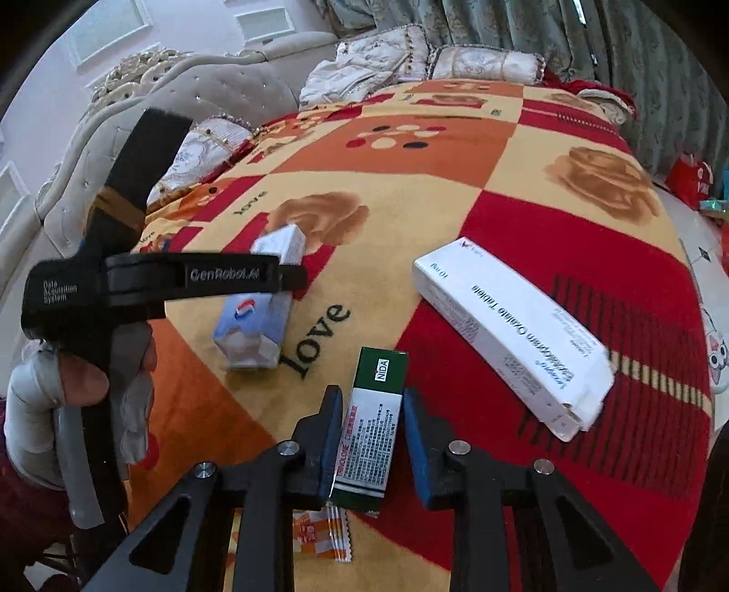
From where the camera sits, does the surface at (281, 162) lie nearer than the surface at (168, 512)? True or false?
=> False.
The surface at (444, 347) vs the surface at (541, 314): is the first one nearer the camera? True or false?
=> False.
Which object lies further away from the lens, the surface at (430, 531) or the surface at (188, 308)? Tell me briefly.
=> The surface at (188, 308) sits farther back.
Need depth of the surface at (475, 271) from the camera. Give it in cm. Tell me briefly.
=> The surface at (475, 271) sits about 14.3 cm away.
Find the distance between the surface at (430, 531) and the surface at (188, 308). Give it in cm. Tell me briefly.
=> Close to 26.7 cm.
